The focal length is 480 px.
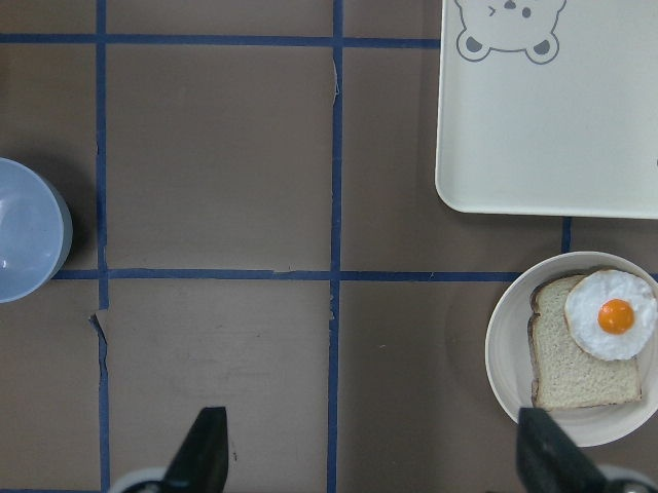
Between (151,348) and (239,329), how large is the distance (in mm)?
93

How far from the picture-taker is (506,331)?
493 mm

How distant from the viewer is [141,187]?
48.9 cm

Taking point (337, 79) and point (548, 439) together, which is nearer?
point (548, 439)

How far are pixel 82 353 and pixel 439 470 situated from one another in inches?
15.54

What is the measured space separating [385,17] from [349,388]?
384 millimetres

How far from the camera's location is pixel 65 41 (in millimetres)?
481

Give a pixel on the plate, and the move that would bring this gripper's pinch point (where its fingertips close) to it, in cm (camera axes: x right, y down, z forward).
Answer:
(504, 350), offset (16.6, 4.9, 33.3)

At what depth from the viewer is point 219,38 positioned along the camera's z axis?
0.482 meters

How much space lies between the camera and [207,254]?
493 millimetres

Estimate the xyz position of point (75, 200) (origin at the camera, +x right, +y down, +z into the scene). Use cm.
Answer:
(-26.3, -4.9, 48.8)

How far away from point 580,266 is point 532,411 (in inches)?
15.71

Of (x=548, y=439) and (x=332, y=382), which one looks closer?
(x=548, y=439)

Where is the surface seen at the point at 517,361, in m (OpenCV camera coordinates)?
(0.192, 0.117, 0.494)

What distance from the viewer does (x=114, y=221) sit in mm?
490

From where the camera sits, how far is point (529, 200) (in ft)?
1.612

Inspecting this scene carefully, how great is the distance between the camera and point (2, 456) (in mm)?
500
